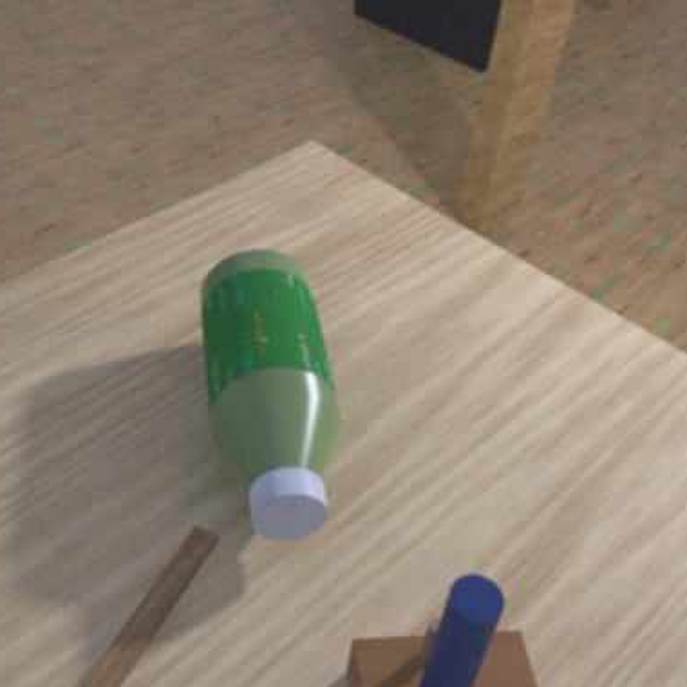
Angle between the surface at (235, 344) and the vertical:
56°
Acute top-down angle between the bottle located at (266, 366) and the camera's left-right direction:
80°
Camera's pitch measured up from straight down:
48°
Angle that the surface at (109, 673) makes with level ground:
1°
